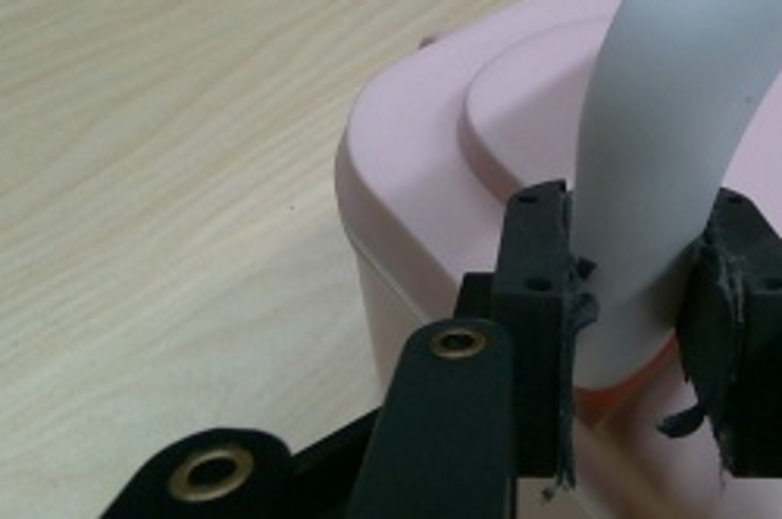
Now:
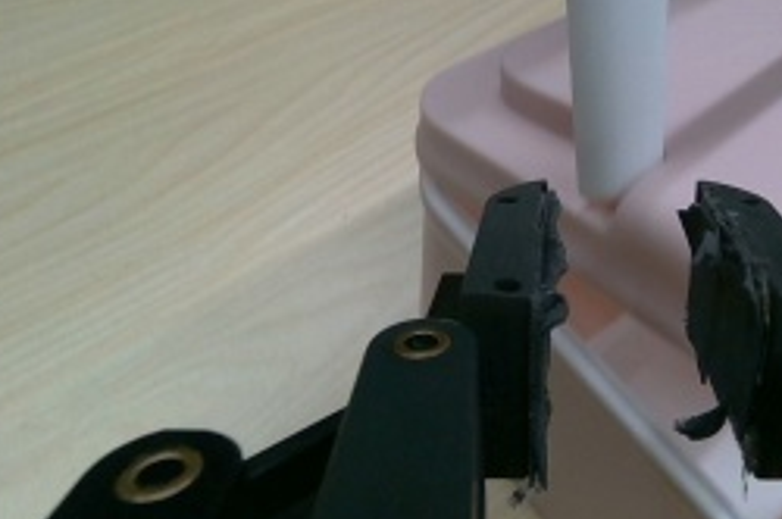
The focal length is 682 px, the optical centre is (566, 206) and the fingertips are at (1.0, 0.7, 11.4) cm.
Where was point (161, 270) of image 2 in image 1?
[72, 278]
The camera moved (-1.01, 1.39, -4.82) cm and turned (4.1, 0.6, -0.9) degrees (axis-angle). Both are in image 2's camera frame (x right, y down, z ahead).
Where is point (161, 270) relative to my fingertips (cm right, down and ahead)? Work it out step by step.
In image 1: (72, 278)
Lens distortion: small
Corrected for the turn = (72, 278) rotated by (-4.1, -0.6, 0.9) degrees = (55, 321)
Shift in x = 55 − 161 = -106 px
Pixels from centre = 55 − 566 = -511 px
Depth = (focal length × move right − pixels from centre × move ahead) / shift = (682 × (-1.01) − (-511) × (-4.82)) / (-106) = (-688.82 − 2463.02) / (-106) = -3151.84 / (-106) = 29.7 cm
Right of the camera ≈ -17.8 cm
Down from the camera ≈ 2.8 cm
Offset = (right, down, depth) − fingertips = (-17.8, 2.8, 29.7) − (1.0, 0.7, 11.4) = (-18.8, 2.1, 18.3) cm
Between the fingers? no
